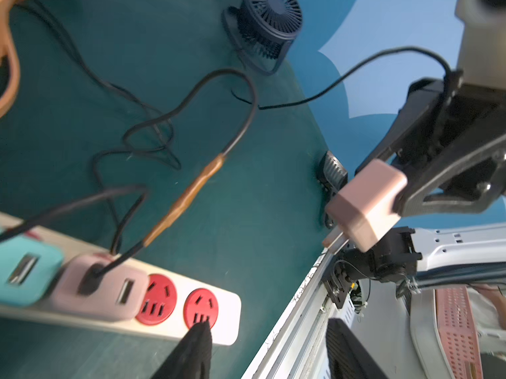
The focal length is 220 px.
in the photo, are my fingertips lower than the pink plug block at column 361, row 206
yes
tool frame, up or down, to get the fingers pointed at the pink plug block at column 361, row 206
up
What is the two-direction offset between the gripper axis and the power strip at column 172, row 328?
7.7 cm to the left, 8.2 cm down
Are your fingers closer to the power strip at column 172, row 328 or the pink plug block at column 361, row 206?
pink plug block
